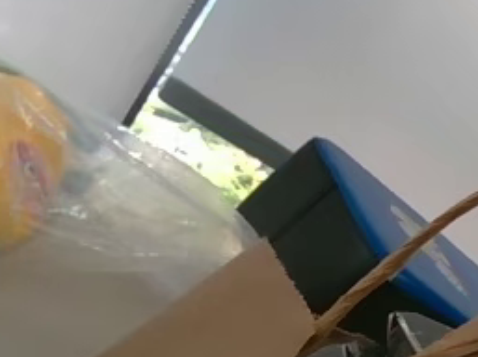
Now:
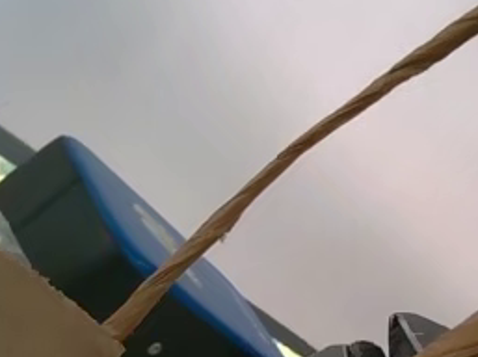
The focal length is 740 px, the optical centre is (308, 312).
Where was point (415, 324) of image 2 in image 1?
on the gripper
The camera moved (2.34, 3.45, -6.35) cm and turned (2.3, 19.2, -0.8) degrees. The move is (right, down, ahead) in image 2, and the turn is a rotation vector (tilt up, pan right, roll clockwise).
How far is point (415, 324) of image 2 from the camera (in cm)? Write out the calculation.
In image 1: it moves with the camera, so can't triangulate
Depth ≈ 8.1 cm
